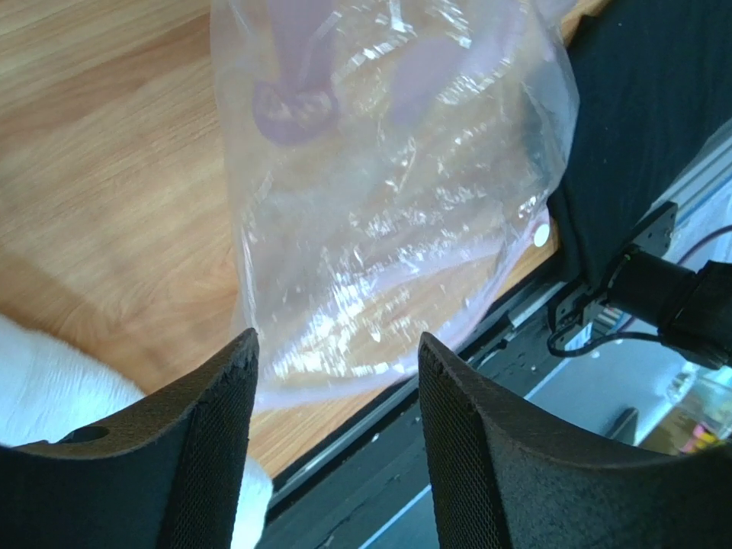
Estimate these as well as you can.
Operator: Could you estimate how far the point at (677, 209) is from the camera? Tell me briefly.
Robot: Depth: 0.569 m.
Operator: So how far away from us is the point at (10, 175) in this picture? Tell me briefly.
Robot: About 0.174 m from the camera.
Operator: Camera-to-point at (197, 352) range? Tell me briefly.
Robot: About 0.257 m.
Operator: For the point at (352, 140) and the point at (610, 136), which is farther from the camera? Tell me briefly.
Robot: Probably the point at (610, 136).
